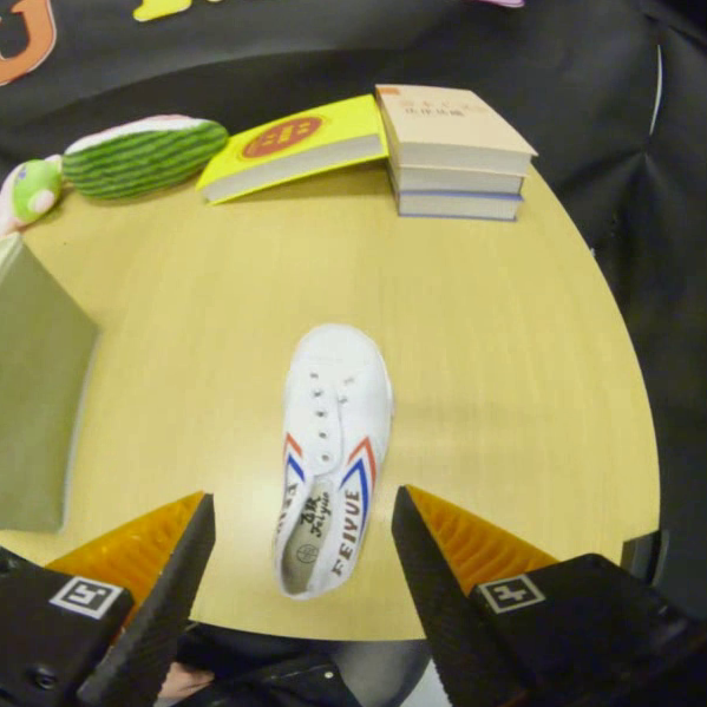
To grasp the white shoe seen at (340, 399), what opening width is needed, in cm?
7 cm

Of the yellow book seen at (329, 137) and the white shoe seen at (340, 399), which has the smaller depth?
the white shoe

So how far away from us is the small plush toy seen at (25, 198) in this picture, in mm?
498 mm

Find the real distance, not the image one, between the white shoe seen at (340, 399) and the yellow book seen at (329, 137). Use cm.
38 cm

